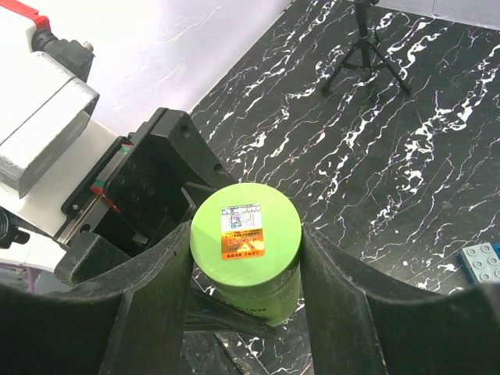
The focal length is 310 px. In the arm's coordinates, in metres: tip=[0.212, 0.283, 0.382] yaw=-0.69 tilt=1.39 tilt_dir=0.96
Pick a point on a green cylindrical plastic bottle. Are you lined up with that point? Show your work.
Green cylindrical plastic bottle: at (245, 228)
Spot straight below the gripper: (247, 231)
Offset right in the picture: about 0.005 m
Offset up in the picture: about -0.005 m
Picture right, in the arm's axes = (cos(yaw), sin(yaw)) = (cos(-0.69), sin(-0.69)) = (0.771, -0.637)
Picture up, in the arm's axes = (-sin(yaw), cos(yaw)) = (0.637, 0.771)
Move = offset right * picture right + offset up * picture up = 0.005 * (0.771, -0.637) + (-0.005) * (0.637, 0.771) = (0.001, -0.007) m
New position = tip + move = (0.212, 0.283) + (0.001, -0.007) = (0.213, 0.276) m
Length of the move = sqrt(0.001^2 + (-0.007)^2) = 0.007 m
Lined up (within 0.02 m)? 0.007 < 0.02, so yes
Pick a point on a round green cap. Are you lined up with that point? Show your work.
Round green cap: at (259, 202)
Spot straight below the gripper: (247, 231)
Offset right in the picture: about 0.011 m
Offset up in the picture: about 0.008 m
Picture right, in the arm's axes = (cos(yaw), sin(yaw)) = (cos(-0.69), sin(-0.69)) = (0.771, -0.637)
Picture up, in the arm's axes = (-sin(yaw), cos(yaw)) = (0.637, 0.771)
Move = offset right * picture right + offset up * picture up = 0.011 * (0.771, -0.637) + 0.008 * (0.637, 0.771) = (0.014, -0.001) m
New position = tip + move = (0.212, 0.283) + (0.014, -0.001) = (0.226, 0.282) m
Length of the move = sqrt(0.014^2 + (-0.001)^2) = 0.014 m
Lined up (within 0.02 m)? 0.014 < 0.02, so yes
